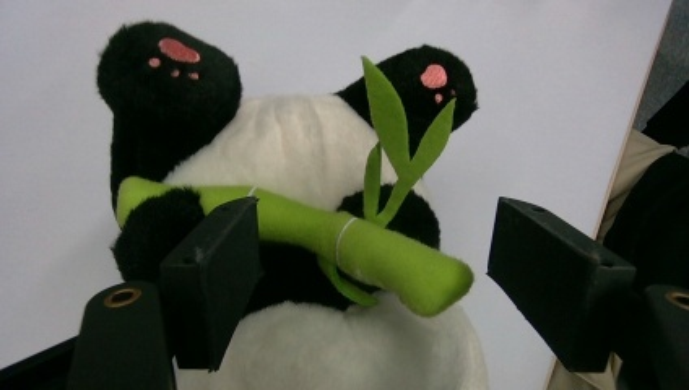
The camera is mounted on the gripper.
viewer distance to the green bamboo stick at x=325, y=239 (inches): 4.7
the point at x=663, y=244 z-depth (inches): 12.3
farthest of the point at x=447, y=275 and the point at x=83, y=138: point at x=83, y=138
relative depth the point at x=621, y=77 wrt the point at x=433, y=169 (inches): 1.9
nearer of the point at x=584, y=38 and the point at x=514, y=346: point at x=514, y=346
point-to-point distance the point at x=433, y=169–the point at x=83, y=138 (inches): 10.0
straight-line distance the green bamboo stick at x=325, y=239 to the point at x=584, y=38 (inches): 13.6
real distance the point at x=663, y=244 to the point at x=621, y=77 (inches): 6.1
